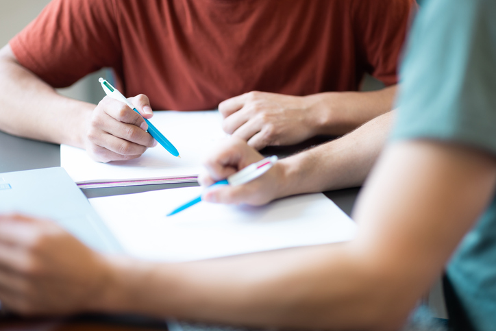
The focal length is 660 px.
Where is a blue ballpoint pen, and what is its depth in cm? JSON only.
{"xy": [237, 179], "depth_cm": 70.8}
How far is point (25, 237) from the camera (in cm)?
53.5
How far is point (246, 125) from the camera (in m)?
0.876
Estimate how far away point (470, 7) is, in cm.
50.4
